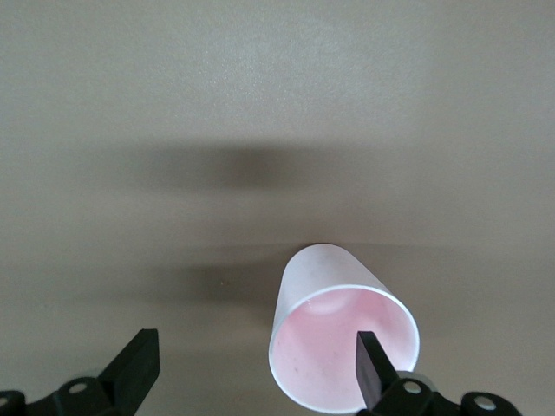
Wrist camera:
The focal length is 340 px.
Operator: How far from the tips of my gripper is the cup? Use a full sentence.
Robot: From the fingertips, the distance to the cup comes to 3.6 in.
